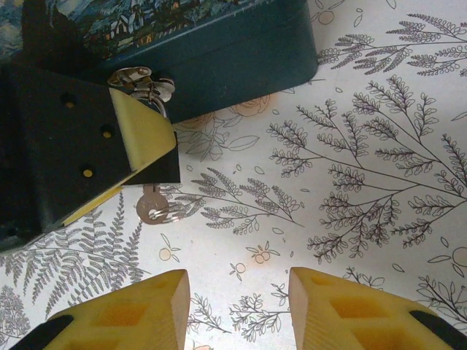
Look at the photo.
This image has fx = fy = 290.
In the wrist camera, up or down from the end effector centerline, how far is the blue painted tin near <241, 51>?
Up by 6.8 centimeters
How far is the blue painted tin near <241, 51> beyond where the jaws currently end, along the gripper axis?
Around 7.7 centimeters
Tell me if the tool tip is pointed at the silver-shackled padlock near <160, 98> with no more than 4 centimeters of miss. Answer yes or no.
No
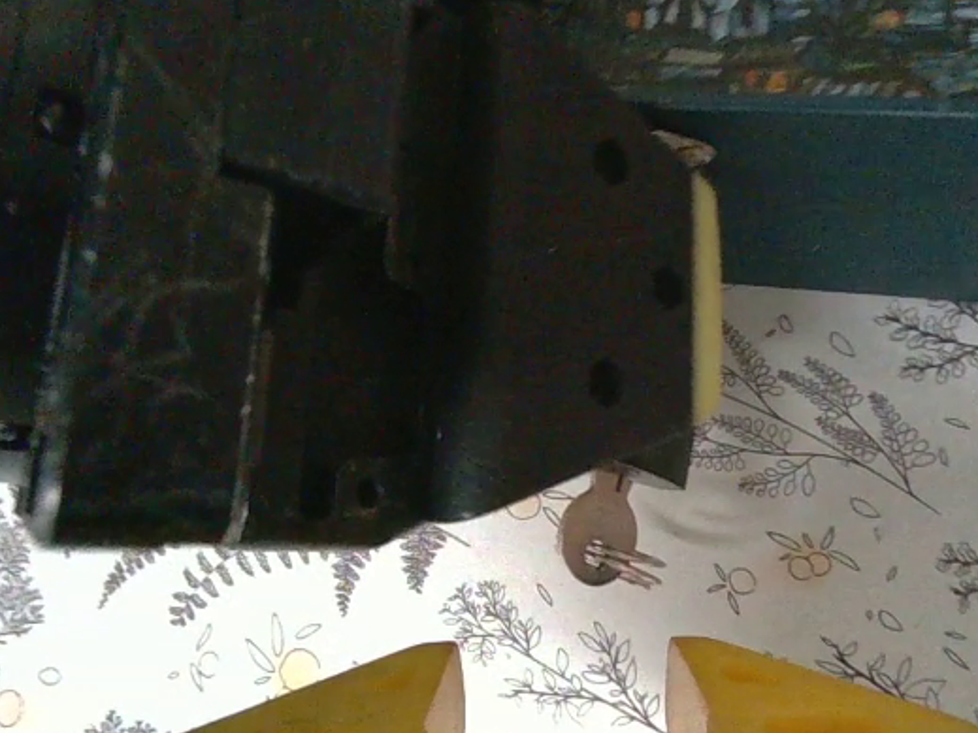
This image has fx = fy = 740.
In the wrist camera, up or down from the end effector centerline, how far is the blue tin near <852, 172>?
Up by 5.5 centimeters
How far is the blue tin near <852, 172> beyond where the jaws currently end, along the gripper axis?
Around 5.1 centimeters
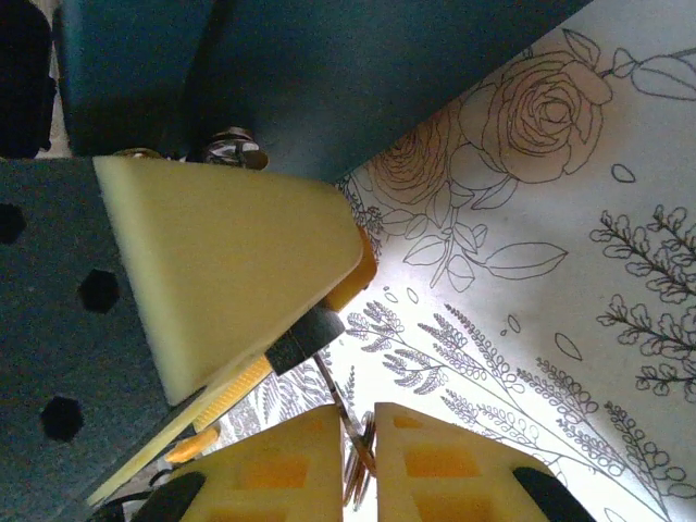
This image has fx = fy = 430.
In the wrist camera, up or down from the end effector centerline, how far is the tiny black padlock near <310, 338>?
Up by 2.3 centimeters
